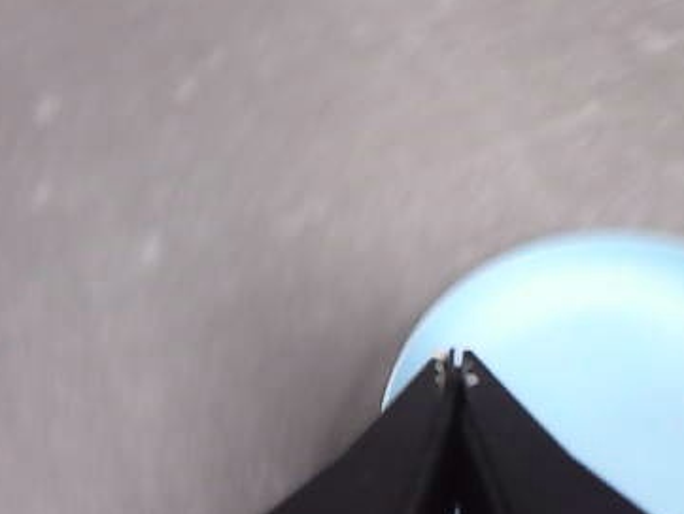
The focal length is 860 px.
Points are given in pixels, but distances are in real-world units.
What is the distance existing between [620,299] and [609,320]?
0.01 m

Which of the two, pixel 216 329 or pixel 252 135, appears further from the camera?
pixel 252 135

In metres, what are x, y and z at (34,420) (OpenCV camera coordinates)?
(-0.137, 0.073, 0.415)

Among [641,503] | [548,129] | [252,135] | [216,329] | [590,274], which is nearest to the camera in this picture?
[641,503]

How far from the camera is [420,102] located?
0.51 m

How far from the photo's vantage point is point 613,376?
0.37 m

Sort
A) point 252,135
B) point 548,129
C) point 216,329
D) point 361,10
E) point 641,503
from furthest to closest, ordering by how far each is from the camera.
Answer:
point 361,10
point 252,135
point 548,129
point 216,329
point 641,503

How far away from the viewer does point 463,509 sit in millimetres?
112

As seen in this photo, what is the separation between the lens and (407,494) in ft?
0.29

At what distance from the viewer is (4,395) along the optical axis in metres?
0.43

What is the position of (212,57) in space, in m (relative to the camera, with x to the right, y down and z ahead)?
(-0.083, -0.129, 0.565)

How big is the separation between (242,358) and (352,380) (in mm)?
55

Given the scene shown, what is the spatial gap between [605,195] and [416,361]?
15.2 cm

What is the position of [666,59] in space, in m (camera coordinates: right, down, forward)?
(0.200, -0.122, 0.507)

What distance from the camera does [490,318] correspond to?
0.39m

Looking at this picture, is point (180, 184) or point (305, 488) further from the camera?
point (180, 184)

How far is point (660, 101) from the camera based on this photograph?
0.48m

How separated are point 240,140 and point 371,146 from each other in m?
0.08

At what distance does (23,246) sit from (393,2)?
10.96 inches

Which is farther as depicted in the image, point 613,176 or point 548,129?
point 548,129

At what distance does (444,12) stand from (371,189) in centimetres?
16.4

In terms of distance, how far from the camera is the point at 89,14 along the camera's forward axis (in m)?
0.61

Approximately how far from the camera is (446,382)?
116 millimetres
